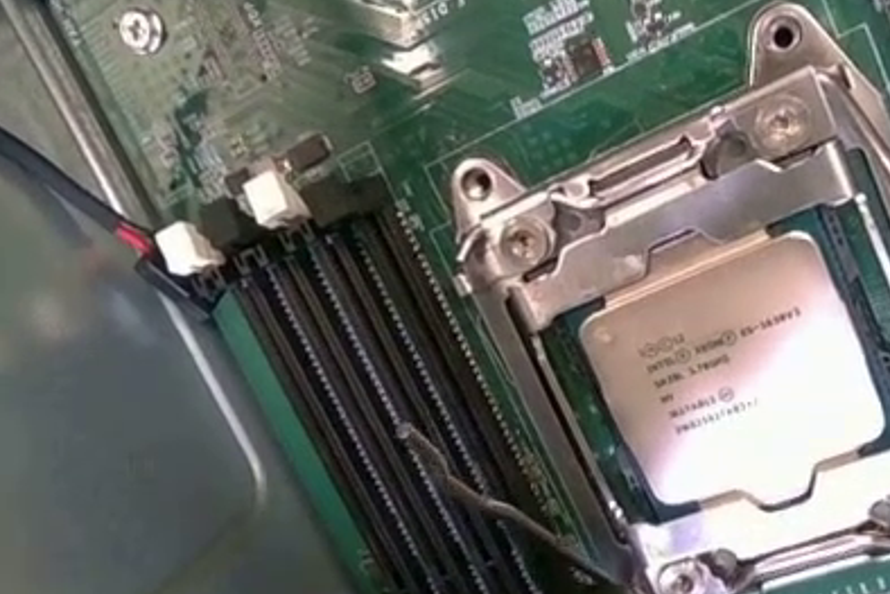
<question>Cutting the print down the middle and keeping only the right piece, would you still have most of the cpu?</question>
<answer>yes</answer>
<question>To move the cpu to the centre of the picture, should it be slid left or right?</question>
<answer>left</answer>
